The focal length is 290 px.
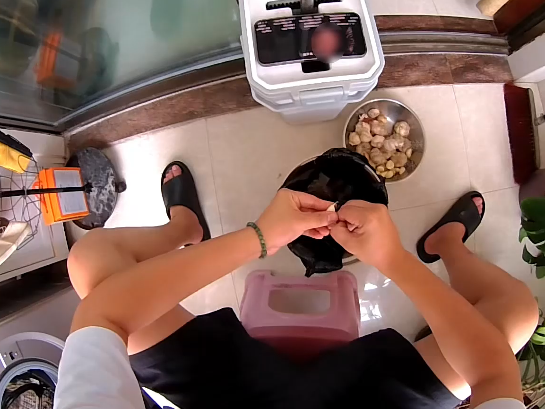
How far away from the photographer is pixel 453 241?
0.642 m

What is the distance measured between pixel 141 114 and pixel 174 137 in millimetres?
151

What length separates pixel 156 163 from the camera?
0.909 metres

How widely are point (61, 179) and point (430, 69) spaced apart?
1.249 meters

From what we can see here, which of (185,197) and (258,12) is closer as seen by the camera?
(258,12)

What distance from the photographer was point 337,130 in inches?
31.05

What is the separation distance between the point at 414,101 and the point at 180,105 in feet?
2.367

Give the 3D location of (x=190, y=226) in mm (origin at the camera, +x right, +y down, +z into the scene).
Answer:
(-232, 63, 802)

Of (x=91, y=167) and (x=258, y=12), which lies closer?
(x=258, y=12)

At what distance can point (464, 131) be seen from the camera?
29.93 inches

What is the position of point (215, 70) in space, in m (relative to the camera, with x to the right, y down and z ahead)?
(-0.176, -0.398, 0.791)

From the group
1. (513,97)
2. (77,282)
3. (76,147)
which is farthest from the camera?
(76,147)

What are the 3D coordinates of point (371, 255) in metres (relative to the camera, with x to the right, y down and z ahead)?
(0.135, 0.071, 0.379)

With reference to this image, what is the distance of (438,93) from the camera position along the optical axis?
754 mm

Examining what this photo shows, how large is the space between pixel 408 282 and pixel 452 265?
316 millimetres

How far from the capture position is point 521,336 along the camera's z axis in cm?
27.4

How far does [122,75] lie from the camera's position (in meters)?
0.848

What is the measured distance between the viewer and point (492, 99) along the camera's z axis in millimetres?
733

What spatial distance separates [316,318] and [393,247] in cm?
32.8

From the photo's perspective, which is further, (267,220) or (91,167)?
(91,167)

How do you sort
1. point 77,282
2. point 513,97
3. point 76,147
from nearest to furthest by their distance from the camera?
point 77,282 → point 513,97 → point 76,147

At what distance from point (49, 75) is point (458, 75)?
1.423m

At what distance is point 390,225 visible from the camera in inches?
14.65
